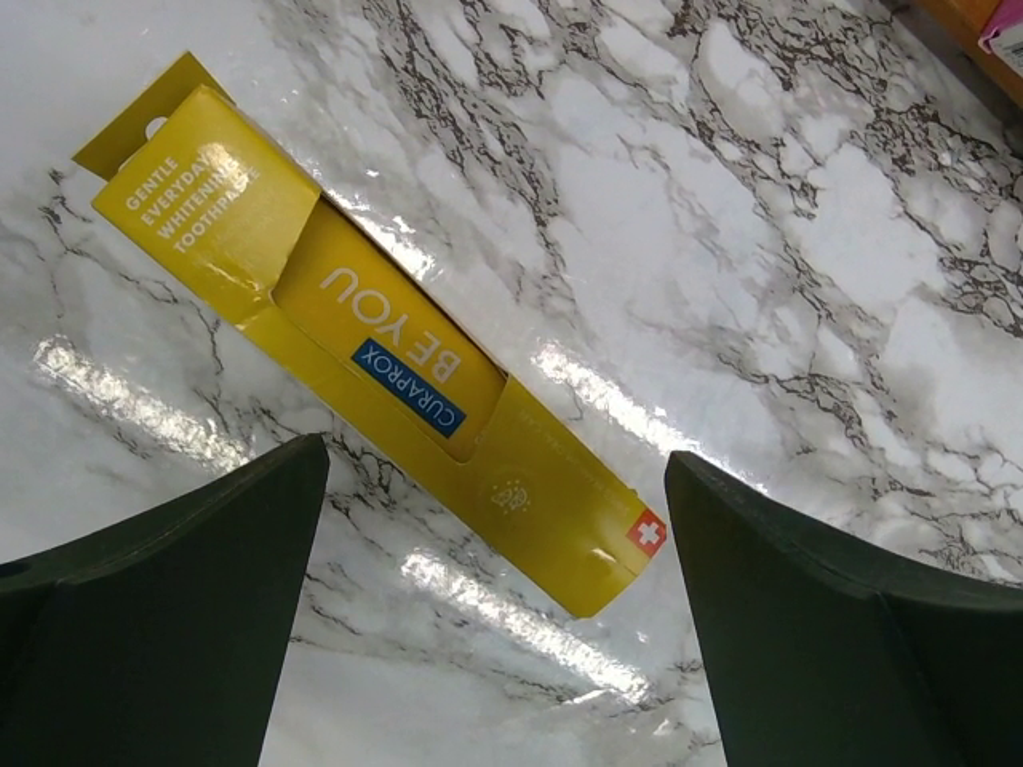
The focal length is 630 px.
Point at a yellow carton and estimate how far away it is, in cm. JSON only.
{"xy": [208, 195], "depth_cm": 13.8}
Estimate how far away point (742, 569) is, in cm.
10.0
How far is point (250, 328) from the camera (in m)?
0.143
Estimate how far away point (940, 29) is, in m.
0.210
